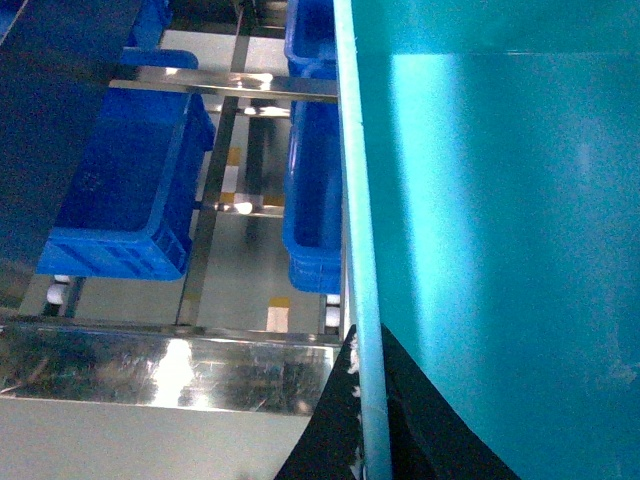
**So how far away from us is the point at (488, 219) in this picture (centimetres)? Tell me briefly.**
Looking through the camera, the point at (488, 219) is about 17.9 cm away.

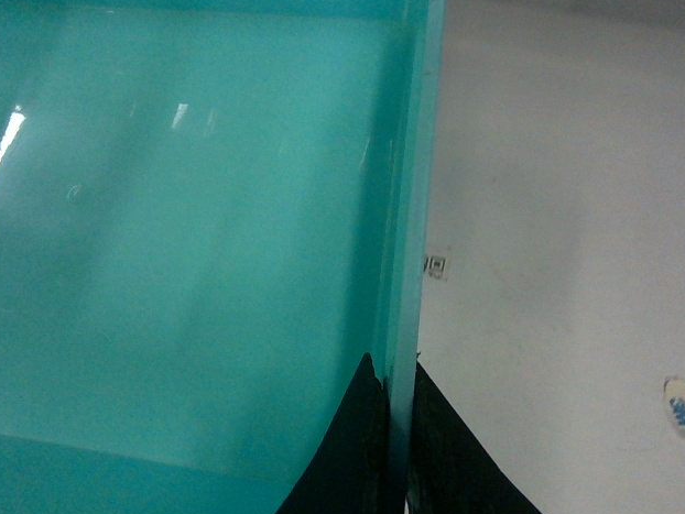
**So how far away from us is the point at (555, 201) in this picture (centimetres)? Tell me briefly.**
Looking through the camera, the point at (555, 201) is about 25.0 cm away.

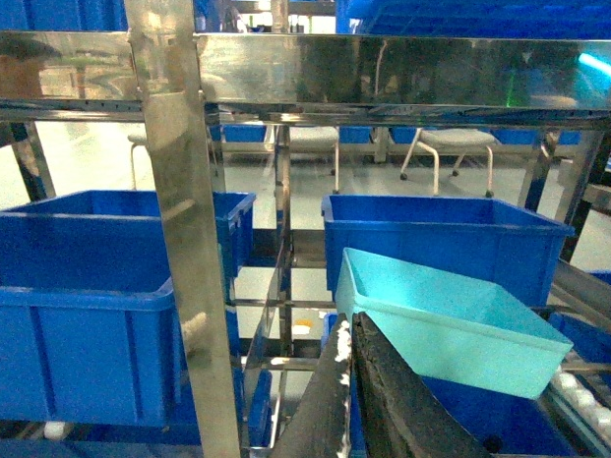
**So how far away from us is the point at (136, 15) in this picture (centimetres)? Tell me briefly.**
Looking through the camera, the point at (136, 15) is about 21.3 cm away.

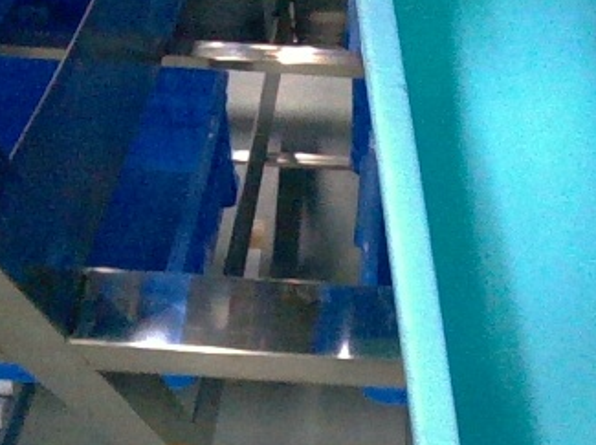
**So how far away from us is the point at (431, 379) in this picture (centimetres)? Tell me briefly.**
Looking through the camera, the point at (431, 379) is about 7.9 cm away.

